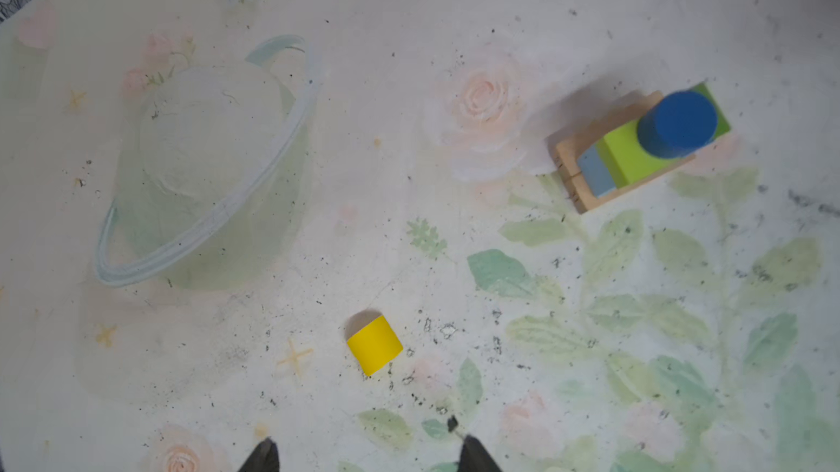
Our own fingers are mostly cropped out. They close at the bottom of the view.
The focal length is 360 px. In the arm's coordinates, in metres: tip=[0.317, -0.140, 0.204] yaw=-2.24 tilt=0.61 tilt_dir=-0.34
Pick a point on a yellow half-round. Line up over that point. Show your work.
Yellow half-round: at (373, 344)
Where the gripper would land: (419, 353)
Offset right in the image ~ -0.033 m
Offset up in the image ~ 0.007 m
Image right, in the arm's axes = (cos(yaw), sin(yaw)) = (cos(-2.24), sin(-2.24)) = (-0.620, -0.784)
Image up, in the arm's axes = (-sin(yaw), cos(yaw)) = (0.784, -0.620)
Move = offset right * image right + offset up * image up = -0.033 * (-0.620, -0.784) + 0.007 * (0.784, -0.620) = (0.026, 0.022) m
Goal = tip + move = (0.317, -0.140) + (0.026, 0.022) = (0.343, -0.118) m
Length of the move = sqrt(0.026**2 + 0.022**2) = 0.034 m
Lined up before the move (within 0.02 m)? 0.034 >= 0.02, so no
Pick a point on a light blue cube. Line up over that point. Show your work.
Light blue cube: at (594, 170)
Where the gripper would land: (419, 353)
Offset right in the image ~ 0.117 m
Offset up in the image ~ 0.117 m
Image right, in the arm's axes = (cos(yaw), sin(yaw)) = (cos(-2.24), sin(-2.24)) = (-0.620, -0.784)
Image up, in the arm's axes = (-sin(yaw), cos(yaw)) = (0.784, -0.620)
Move = offset right * image right + offset up * image up = 0.117 * (-0.620, -0.784) + 0.117 * (0.784, -0.620) = (0.019, -0.164) m
Goal = tip + move = (0.317, -0.140) + (0.019, -0.164) = (0.336, -0.304) m
Length of the move = sqrt(0.019**2 + (-0.164)**2) = 0.165 m
Lined up before the move (within 0.02 m)? 0.165 >= 0.02, so no
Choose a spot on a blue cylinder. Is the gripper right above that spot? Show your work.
Blue cylinder: at (678, 123)
Where the gripper would land: (419, 353)
Offset right in the image ~ 0.141 m
Offset up in the image ~ 0.124 m
Image right, in the arm's axes = (cos(yaw), sin(yaw)) = (cos(-2.24), sin(-2.24)) = (-0.620, -0.784)
Image up, in the arm's axes = (-sin(yaw), cos(yaw)) = (0.784, -0.620)
Move = offset right * image right + offset up * image up = 0.141 * (-0.620, -0.784) + 0.124 * (0.784, -0.620) = (0.010, -0.187) m
Goal = tip + move = (0.317, -0.140) + (0.010, -0.187) = (0.327, -0.327) m
Length of the move = sqrt(0.010**2 + (-0.187)**2) = 0.187 m
Lined up (within 0.02 m)? 0.187 >= 0.02, so no
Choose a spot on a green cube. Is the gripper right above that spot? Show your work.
Green cube: at (628, 157)
Where the gripper would land: (419, 353)
Offset right in the image ~ 0.124 m
Offset up in the image ~ 0.115 m
Image right, in the arm's axes = (cos(yaw), sin(yaw)) = (cos(-2.24), sin(-2.24)) = (-0.620, -0.784)
Image up, in the arm's axes = (-sin(yaw), cos(yaw)) = (0.784, -0.620)
Move = offset right * image right + offset up * image up = 0.124 * (-0.620, -0.784) + 0.115 * (0.784, -0.620) = (0.013, -0.169) m
Goal = tip + move = (0.317, -0.140) + (0.013, -0.169) = (0.330, -0.309) m
Length of the move = sqrt(0.013**2 + (-0.169)**2) = 0.169 m
Lined up (within 0.02 m)? 0.169 >= 0.02, so no
